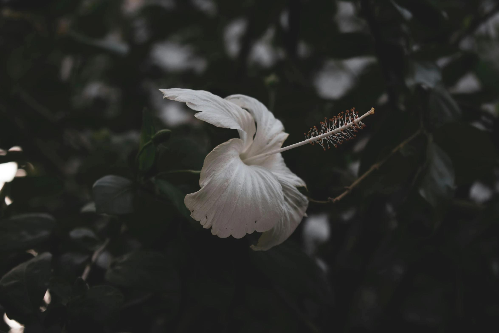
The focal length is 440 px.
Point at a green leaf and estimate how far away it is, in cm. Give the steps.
Location: (143, 271)
Edge pixels: (109, 267), (177, 275)
Size in pixels = sqrt((177 - 109)^2 + (275 - 267)^2) = 68 px
Actual size: about 4.3 cm
Depth = focal length * actual size / size in pixels = 440 * 4.3 / 68 = 27.8 cm
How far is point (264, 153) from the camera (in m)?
0.279
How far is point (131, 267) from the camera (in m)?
0.276
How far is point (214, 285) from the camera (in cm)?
27.9
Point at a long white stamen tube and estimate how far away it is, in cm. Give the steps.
Location: (311, 139)
Edge pixels: (244, 162), (373, 112)
Size in pixels = sqrt((373 - 244)^2 + (162 - 112)^2) = 138 px
Actual size: about 8.7 cm
Depth = focal length * actual size / size in pixels = 440 * 8.7 / 138 = 27.7 cm
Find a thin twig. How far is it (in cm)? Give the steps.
Location: (369, 171)
Edge pixels: (320, 203), (421, 131)
Size in pixels = sqrt((421 - 320)^2 + (203 - 131)^2) = 124 px
Actual size: about 8.2 cm
Depth = focal length * actual size / size in pixels = 440 * 8.2 / 124 = 29.1 cm
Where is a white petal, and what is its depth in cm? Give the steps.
Location: (235, 194)
Edge pixels: (203, 165), (271, 227)
Size in pixels = sqrt((271 - 203)^2 + (227 - 165)^2) = 92 px
Actual size: about 4.9 cm
Depth = focal length * actual size / size in pixels = 440 * 4.9 / 92 = 23.4 cm
